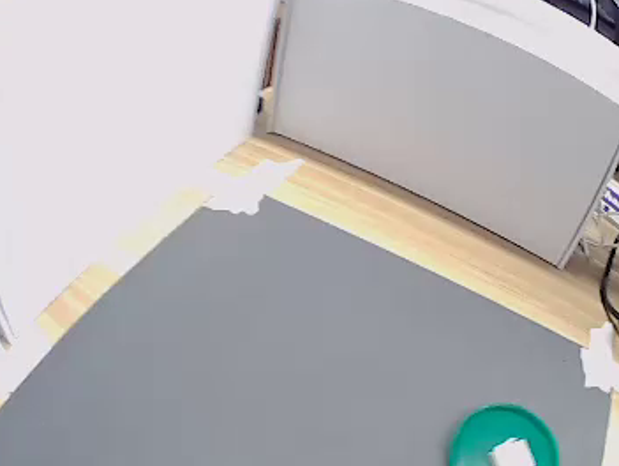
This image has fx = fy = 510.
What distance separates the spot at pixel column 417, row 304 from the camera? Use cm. Somewhere near 37.6 cm.
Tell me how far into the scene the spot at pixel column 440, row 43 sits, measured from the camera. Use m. That's 0.382 m.
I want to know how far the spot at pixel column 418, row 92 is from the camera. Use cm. 42.3 cm, roughly.
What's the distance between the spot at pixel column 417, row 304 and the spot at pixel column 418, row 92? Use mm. Roughly 188 mm.
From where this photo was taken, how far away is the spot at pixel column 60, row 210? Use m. About 0.300 m from the camera.
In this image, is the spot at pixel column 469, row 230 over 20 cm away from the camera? yes
